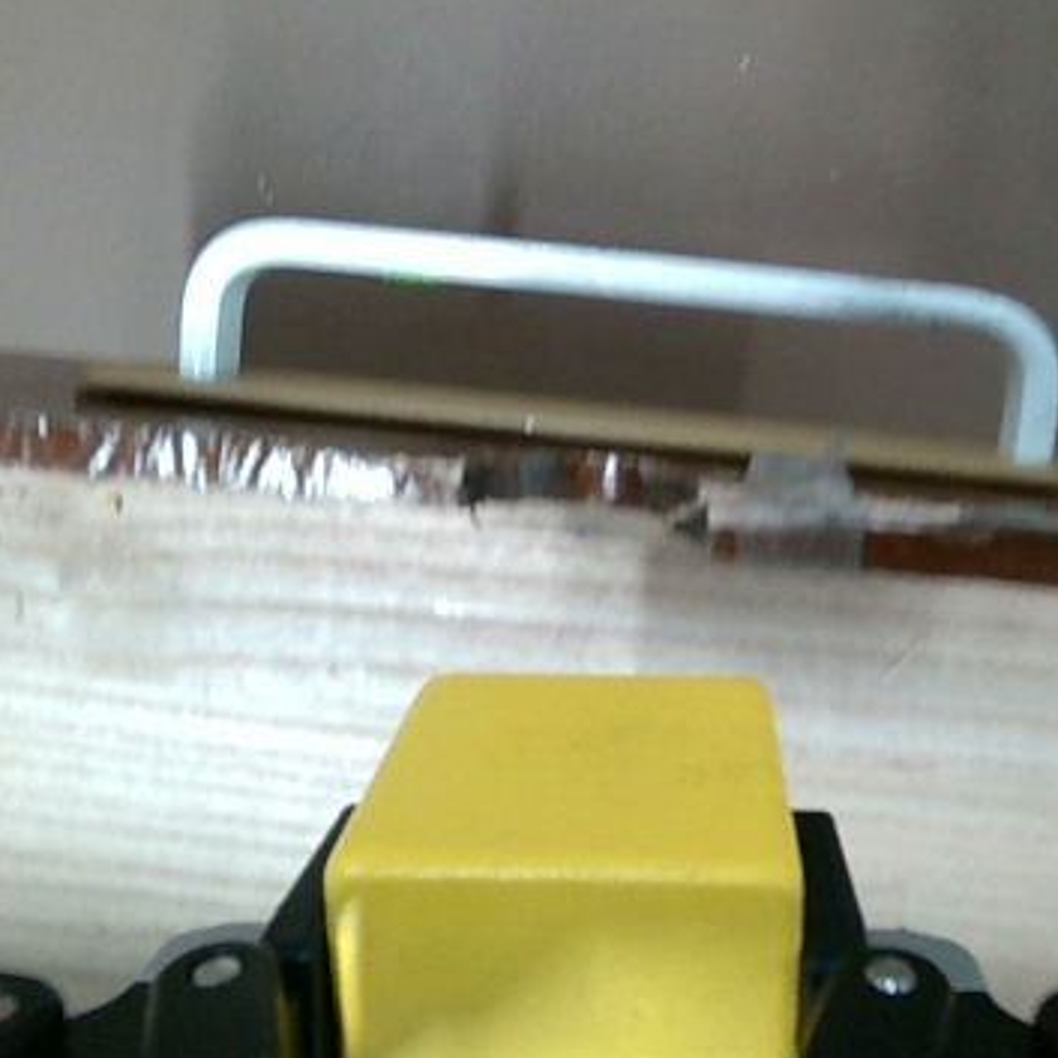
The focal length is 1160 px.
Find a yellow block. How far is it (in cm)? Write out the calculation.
Location: (564, 873)
Edges: (334, 921), (798, 921)
Apparent span = 798 - 334 = 464 px
True span: about 4.8 cm
Distance from the camera = focal length * true span / apparent span = 1160 * 4.8 / 464 = 12.0 cm
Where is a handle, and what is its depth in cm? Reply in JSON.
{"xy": [274, 244], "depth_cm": 21.8}
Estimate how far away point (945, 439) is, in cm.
37.0
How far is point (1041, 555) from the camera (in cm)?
18.9
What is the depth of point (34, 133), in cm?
35.7
